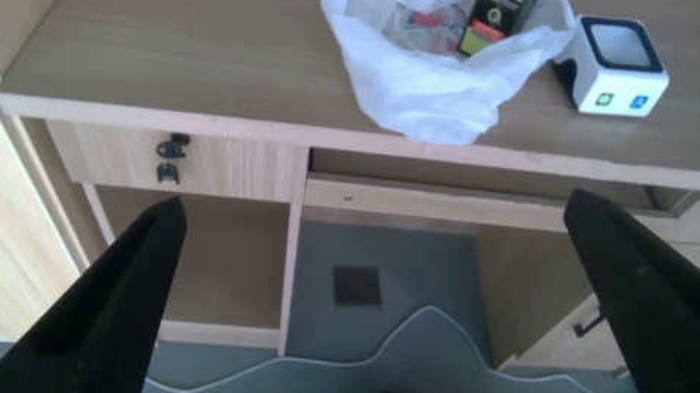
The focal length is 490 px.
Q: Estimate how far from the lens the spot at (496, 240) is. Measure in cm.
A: 121.0
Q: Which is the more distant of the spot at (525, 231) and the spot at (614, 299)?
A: spot at (525, 231)
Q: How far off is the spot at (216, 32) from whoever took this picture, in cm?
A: 61.9
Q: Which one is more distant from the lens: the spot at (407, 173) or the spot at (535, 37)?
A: spot at (407, 173)
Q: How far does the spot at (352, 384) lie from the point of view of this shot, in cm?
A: 104.7
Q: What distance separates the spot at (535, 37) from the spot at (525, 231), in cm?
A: 59.5
